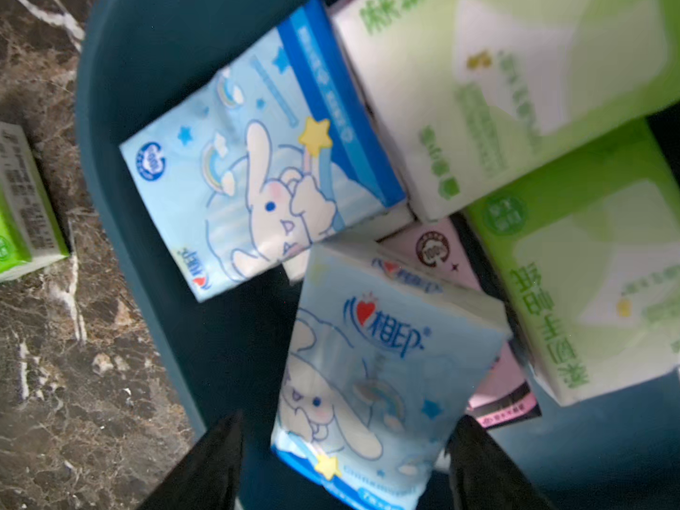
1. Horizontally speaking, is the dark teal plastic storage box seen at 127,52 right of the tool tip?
no
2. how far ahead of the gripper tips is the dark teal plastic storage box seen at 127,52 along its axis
4 centimetres
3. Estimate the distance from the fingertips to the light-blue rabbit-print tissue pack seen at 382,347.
3 centimetres
